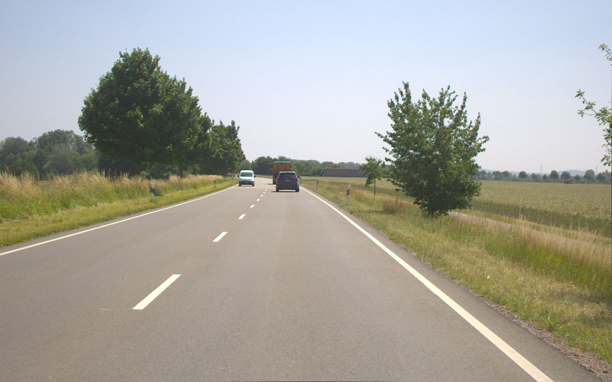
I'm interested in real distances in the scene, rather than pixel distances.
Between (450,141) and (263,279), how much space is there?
29603 millimetres

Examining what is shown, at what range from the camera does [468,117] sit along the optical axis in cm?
4510

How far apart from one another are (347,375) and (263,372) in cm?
66

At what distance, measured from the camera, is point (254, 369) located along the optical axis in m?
8.51

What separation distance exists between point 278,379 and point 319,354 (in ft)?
4.00

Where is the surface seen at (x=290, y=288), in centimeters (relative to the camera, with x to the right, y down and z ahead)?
(-18, 134, 1449)

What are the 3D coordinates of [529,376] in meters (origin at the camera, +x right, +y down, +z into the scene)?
(1.72, 1.44, 8.33)

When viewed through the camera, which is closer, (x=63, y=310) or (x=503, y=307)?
(x=63, y=310)

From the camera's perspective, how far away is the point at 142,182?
184ft

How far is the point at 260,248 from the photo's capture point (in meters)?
22.1

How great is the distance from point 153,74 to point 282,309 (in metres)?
53.0

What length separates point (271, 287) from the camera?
1474 cm

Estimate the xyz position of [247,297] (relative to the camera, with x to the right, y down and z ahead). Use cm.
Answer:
(-70, 137, 1361)

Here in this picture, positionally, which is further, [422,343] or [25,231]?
[25,231]

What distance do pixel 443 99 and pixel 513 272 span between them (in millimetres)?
28201

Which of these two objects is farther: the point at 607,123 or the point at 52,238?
the point at 52,238

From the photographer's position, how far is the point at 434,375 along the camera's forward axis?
8.34 meters

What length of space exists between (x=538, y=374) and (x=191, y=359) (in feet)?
9.21

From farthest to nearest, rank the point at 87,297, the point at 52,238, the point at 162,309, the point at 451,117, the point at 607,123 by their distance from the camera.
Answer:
the point at 451,117, the point at 52,238, the point at 607,123, the point at 87,297, the point at 162,309

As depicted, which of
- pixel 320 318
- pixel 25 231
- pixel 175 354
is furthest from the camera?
pixel 25 231

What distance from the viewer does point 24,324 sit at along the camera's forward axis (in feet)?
36.5

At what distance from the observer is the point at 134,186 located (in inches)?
2011

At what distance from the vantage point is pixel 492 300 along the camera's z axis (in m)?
13.7
